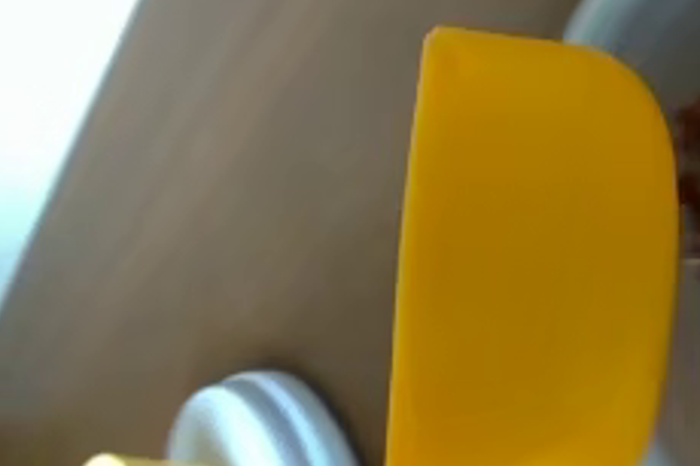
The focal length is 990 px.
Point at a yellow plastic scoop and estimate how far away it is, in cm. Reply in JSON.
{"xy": [543, 217], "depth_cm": 10.9}
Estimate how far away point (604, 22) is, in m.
0.18
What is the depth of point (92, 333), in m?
0.69
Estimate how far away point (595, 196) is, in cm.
11.0
